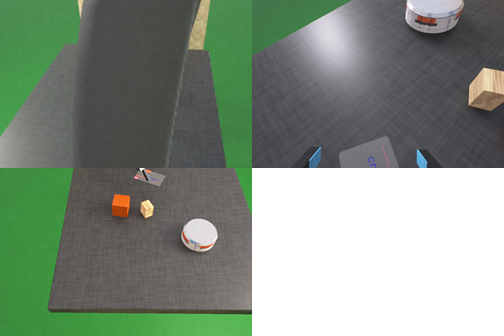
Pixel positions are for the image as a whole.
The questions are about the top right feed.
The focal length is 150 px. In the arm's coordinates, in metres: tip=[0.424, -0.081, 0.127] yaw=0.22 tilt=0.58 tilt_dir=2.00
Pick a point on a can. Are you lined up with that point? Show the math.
Can: at (433, 15)
Where the gripper would land: (373, 159)
Error right in the image ≈ 0.084 m
Error up in the image ≈ 0.180 m
Image right, in the arm's axes = (cos(yaw), sin(yaw)) = (cos(0.22), sin(0.22)) = (0.976, 0.218)
Image up, in the arm's axes = (-sin(yaw), cos(yaw)) = (-0.218, 0.976)
Move = error right × image right + error up × image up = 0.084 × (0.976, 0.218) + 0.180 × (-0.218, 0.976) = (0.043, 0.194) m
New position = tip + move = (0.424, -0.081) + (0.043, 0.194) = (0.467, 0.113) m
Length of the move = √(0.043² + 0.194²) = 0.199 m
Lined up (within 0.02 m)? 0.199 ≥ 0.02, so no
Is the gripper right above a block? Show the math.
Block: at (489, 89)
Where the gripper would land: (373, 159)
Error right in the image ≈ 0.112 m
Error up in the image ≈ 0.056 m
Image right, in the arm's axes = (cos(yaw), sin(yaw)) = (cos(0.22), sin(0.22)) = (0.976, 0.218)
Image up, in the arm's axes = (-sin(yaw), cos(yaw)) = (-0.218, 0.976)
Move = error right × image right + error up × image up = 0.112 × (0.976, 0.218) + 0.056 × (-0.218, 0.976) = (0.097, 0.079) m
New position = tip + move = (0.424, -0.081) + (0.097, 0.079) = (0.521, -0.002) m
Length of the move = √(0.097² + 0.079²) = 0.125 m
Lined up (within 0.02 m)? 0.125 ≥ 0.02, so no
